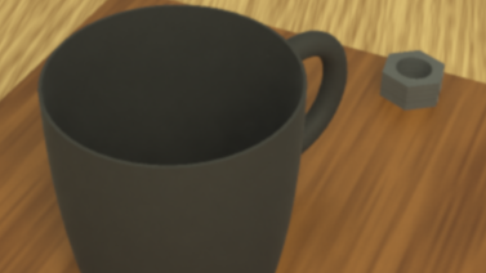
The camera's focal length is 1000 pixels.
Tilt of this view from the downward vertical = 49 deg
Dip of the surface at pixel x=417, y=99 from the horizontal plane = 90 deg
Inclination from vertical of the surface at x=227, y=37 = 1 deg
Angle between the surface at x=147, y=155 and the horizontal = 82 deg
